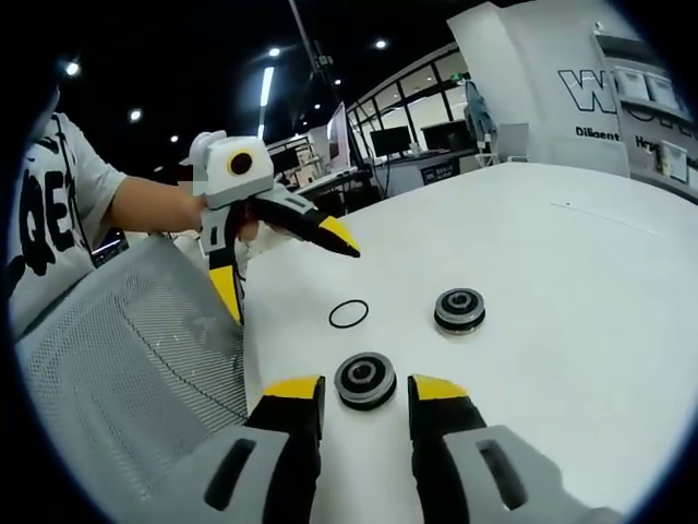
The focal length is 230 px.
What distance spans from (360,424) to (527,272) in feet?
0.710

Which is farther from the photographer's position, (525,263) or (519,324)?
(525,263)

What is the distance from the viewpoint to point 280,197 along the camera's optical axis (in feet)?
0.736

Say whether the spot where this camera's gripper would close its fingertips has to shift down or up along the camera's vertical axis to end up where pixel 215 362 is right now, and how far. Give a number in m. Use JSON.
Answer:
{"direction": "down", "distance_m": 0.039}

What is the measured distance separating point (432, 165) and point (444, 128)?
48.33 inches

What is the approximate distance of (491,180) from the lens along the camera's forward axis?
58.6cm

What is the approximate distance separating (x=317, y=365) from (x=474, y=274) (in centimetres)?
18.5

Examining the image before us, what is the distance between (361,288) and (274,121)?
4893mm

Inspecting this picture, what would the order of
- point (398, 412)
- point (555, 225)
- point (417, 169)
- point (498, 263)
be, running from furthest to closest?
point (417, 169)
point (555, 225)
point (498, 263)
point (398, 412)

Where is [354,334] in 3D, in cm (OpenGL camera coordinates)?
(-0.4, -6.2, -20.7)

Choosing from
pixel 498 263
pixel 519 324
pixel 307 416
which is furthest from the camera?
pixel 498 263

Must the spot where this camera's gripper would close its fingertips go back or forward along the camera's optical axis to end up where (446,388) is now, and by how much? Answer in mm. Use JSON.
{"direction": "back", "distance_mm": 42}

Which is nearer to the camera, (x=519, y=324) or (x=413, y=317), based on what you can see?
(x=519, y=324)

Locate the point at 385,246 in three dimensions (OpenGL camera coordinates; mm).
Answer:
(42, 35, -370)

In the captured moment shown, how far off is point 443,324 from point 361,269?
168 millimetres

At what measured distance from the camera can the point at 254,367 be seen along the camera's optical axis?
200mm

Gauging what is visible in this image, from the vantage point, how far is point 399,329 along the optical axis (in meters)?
0.197

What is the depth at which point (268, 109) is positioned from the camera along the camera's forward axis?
3.254m

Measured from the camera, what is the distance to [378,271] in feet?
0.988

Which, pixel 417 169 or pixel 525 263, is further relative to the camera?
pixel 417 169

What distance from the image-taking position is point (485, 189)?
20.28 inches

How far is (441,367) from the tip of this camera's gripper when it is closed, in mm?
59

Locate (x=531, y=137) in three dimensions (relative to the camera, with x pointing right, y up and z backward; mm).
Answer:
(1602, 1215, -1434)

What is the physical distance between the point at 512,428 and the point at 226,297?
0.208 meters

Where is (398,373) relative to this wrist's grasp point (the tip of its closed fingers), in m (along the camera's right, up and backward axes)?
(0.025, -0.016, -0.029)

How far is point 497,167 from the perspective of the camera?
2.552 ft

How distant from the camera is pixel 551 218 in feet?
0.916
